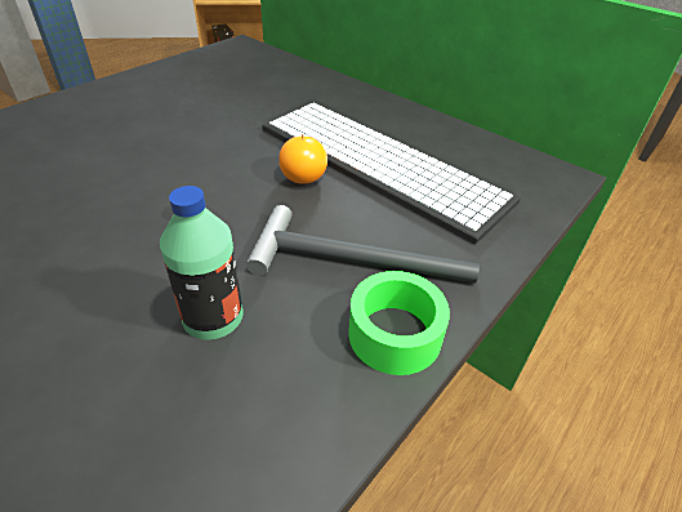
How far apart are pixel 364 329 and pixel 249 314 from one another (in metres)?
0.146

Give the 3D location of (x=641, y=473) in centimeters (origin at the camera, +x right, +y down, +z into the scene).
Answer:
(73.7, 53.4, 119.6)

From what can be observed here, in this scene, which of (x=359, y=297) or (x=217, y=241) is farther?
(x=359, y=297)

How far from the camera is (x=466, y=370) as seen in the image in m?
1.391

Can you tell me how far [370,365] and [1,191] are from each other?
1.957 ft

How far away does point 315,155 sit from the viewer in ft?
2.297

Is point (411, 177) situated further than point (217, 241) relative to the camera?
Yes

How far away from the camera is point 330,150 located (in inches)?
30.95

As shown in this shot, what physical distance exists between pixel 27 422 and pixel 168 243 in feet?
0.692

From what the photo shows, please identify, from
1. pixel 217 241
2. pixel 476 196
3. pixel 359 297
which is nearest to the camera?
pixel 217 241

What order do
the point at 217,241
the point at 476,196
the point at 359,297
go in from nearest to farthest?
the point at 217,241 → the point at 359,297 → the point at 476,196

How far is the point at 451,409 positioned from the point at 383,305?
0.855 m

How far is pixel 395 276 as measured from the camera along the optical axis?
1.775 ft

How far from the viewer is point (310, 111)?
88.0 centimetres

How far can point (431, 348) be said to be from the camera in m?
0.489

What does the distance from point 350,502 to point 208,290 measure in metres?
0.232

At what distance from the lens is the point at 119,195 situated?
0.707 meters

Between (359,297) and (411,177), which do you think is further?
(411,177)

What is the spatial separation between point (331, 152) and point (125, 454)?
517 millimetres

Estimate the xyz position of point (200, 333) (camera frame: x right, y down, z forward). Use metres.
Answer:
(-0.151, 0.083, 0.522)

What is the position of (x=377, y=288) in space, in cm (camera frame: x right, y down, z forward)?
(4.0, 3.6, 53.6)

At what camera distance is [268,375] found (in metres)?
0.500

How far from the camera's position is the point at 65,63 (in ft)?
7.745
